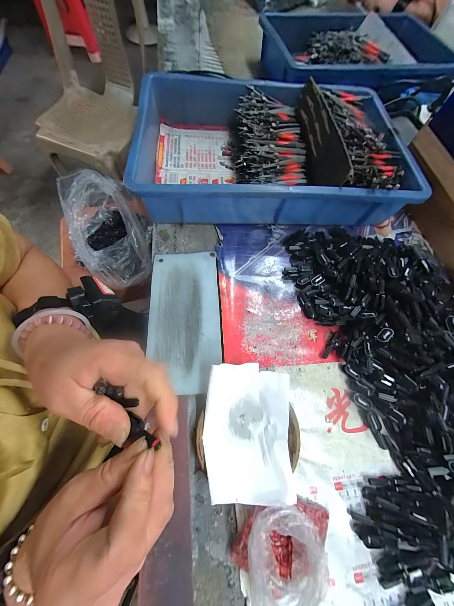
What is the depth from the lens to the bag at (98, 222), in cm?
44.3
